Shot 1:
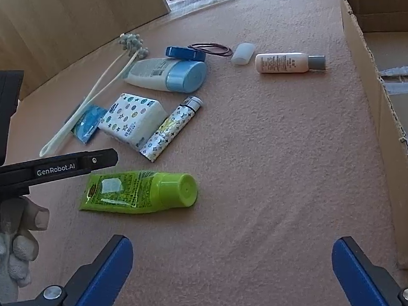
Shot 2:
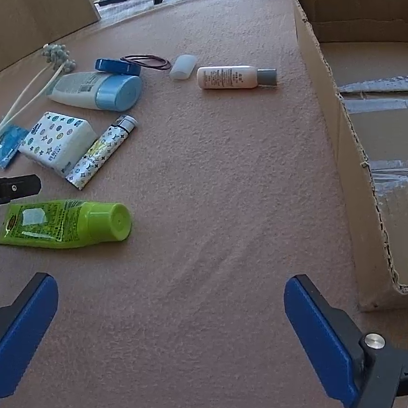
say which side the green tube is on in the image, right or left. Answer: Left.
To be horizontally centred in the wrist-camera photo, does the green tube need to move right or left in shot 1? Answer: Right.
